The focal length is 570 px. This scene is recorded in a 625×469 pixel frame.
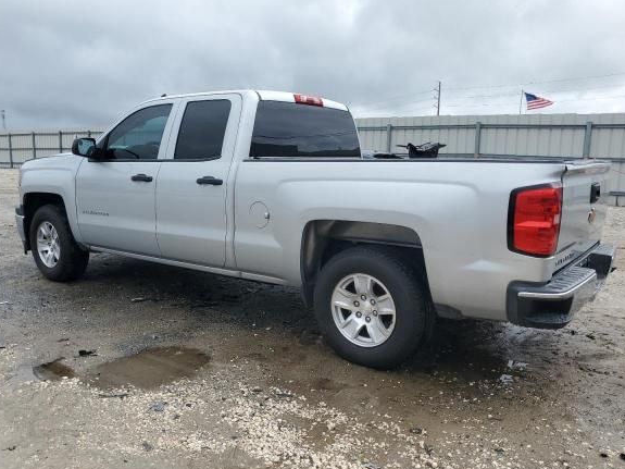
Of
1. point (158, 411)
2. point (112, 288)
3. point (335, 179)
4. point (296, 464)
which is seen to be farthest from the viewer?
point (112, 288)

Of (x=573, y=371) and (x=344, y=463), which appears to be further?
(x=573, y=371)

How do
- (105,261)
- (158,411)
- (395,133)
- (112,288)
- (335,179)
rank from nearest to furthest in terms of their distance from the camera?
(158,411) → (335,179) → (112,288) → (105,261) → (395,133)

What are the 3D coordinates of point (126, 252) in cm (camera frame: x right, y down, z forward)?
(-182, 18, 555)

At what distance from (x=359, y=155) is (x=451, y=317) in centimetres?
249

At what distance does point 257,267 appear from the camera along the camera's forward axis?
4536 millimetres

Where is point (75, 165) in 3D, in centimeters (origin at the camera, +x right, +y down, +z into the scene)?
(-247, -71, 592)

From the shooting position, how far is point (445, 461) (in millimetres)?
2924

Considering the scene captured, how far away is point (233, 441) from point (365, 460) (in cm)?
72

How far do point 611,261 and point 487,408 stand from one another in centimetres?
168

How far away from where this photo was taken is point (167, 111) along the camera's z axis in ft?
17.2

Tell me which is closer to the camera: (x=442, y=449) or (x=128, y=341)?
(x=442, y=449)

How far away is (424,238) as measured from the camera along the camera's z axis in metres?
3.62

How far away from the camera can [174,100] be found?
17.2 feet

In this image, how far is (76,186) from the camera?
230 inches

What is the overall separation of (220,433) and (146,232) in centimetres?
258

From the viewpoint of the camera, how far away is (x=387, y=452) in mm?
3000

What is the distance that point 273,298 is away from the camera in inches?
234

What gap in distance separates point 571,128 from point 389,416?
52.6 ft

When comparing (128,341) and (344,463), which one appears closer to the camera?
(344,463)

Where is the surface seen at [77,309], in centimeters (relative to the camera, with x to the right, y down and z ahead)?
(-223, 71, 539)

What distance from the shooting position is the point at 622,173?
16.7m

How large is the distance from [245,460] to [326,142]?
3.21m
